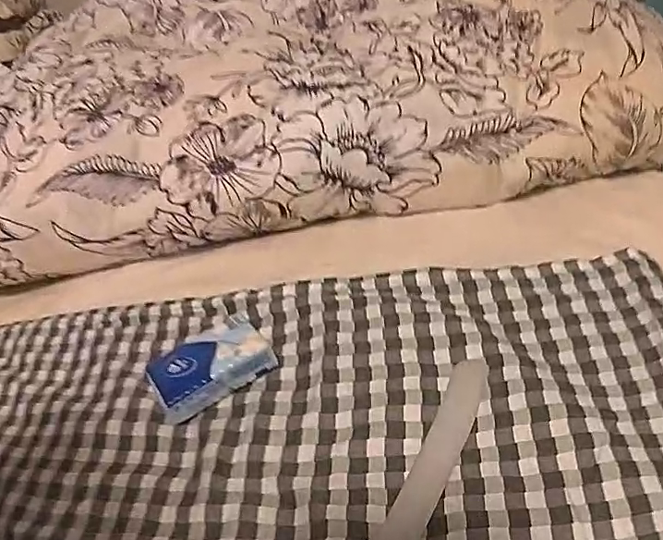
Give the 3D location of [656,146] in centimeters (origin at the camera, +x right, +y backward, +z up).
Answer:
(31.3, -49.8, 14.1)

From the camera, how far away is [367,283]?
0.393m

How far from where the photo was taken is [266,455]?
11.37 inches

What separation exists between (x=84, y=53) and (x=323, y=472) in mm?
518

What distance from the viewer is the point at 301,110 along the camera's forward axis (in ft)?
1.578

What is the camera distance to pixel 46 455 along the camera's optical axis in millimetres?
320

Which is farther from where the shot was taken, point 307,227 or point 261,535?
point 307,227

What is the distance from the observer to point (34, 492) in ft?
0.960

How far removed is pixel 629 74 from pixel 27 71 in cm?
61.5

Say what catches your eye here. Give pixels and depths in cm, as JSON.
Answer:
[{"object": "tissue pack", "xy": [208, 371], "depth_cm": 32.5}, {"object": "long white stick", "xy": [410, 523], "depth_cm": 23.2}]

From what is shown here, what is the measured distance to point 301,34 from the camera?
0.583m

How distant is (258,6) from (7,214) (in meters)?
0.370

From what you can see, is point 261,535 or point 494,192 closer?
point 261,535

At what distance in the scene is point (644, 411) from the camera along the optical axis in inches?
10.23

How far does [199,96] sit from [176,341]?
23.5 cm

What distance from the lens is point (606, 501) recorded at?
0.714 feet

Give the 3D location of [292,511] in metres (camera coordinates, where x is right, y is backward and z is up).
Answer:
(-0.021, -0.257, -0.115)
